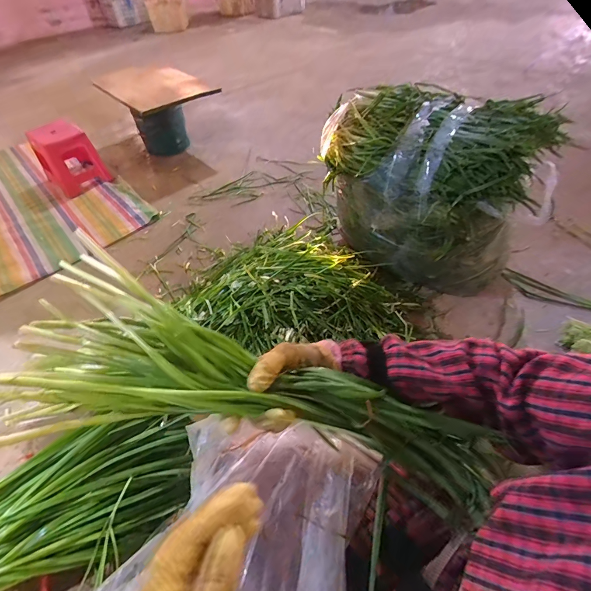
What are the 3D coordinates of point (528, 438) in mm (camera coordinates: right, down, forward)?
(221, 135, 317)

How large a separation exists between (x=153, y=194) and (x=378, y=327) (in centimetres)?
144.2

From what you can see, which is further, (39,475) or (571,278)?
(571,278)

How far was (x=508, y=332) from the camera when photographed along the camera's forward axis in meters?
1.058

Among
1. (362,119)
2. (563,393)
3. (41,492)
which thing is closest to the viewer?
(563,393)

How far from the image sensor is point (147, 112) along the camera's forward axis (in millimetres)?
1553

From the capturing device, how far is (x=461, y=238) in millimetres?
875

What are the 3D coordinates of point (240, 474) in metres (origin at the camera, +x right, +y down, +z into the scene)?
(-0.066, 0.215, 0.401)

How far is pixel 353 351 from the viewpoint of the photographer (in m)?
0.395

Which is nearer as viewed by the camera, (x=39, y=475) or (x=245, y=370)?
(x=245, y=370)

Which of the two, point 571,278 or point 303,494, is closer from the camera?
point 303,494

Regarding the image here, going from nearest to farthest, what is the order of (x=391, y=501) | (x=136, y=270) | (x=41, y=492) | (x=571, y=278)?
(x=391, y=501)
(x=41, y=492)
(x=571, y=278)
(x=136, y=270)

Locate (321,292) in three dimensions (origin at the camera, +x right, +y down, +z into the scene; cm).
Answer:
(7.1, -0.8, 91.8)

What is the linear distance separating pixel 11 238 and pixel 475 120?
1908 mm

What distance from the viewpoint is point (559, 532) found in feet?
0.726

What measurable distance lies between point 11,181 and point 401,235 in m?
2.262

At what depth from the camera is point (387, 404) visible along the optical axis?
0.363 metres

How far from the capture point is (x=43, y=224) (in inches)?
63.43

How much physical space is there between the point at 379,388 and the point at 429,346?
3.10 inches

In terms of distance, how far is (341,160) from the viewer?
0.927 metres

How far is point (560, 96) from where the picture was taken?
1.095 m

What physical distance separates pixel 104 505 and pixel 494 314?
112.6 centimetres
